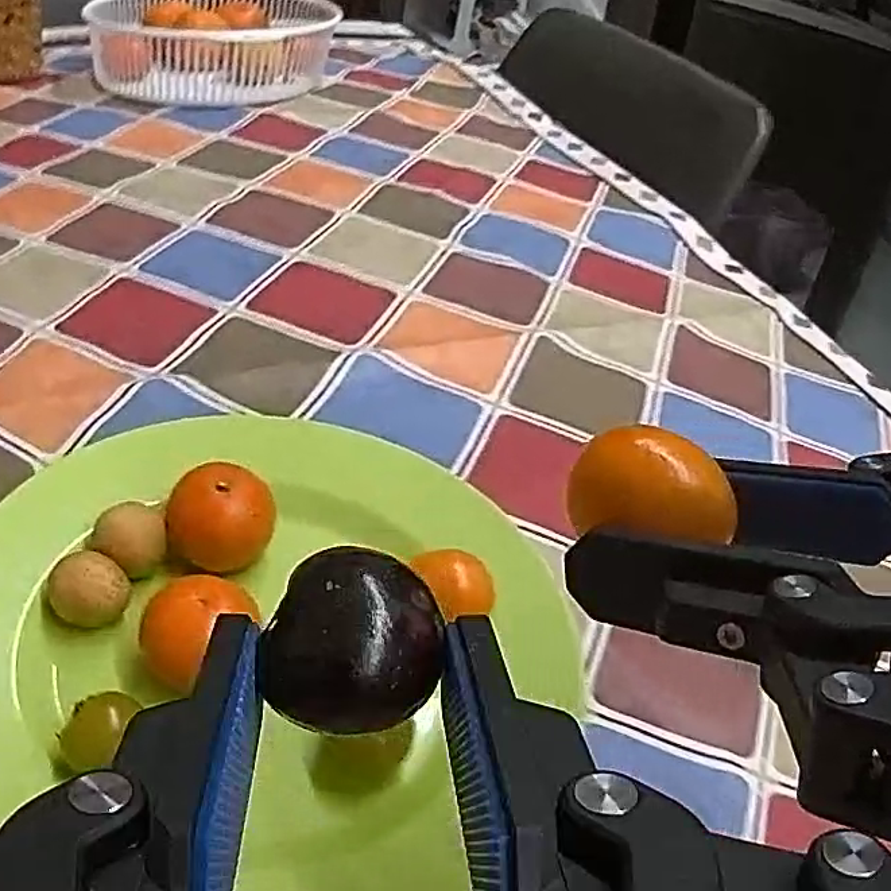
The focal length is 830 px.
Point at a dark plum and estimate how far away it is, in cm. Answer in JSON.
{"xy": [356, 640], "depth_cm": 11.4}
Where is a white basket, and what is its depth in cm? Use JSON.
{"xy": [213, 39], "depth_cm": 66.3}
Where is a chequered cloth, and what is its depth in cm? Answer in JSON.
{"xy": [90, 270], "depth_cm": 47.5}
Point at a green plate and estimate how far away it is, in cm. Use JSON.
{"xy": [34, 659], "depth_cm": 25.8}
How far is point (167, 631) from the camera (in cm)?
24.6
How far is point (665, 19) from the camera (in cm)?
174.5
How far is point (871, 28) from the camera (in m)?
2.262
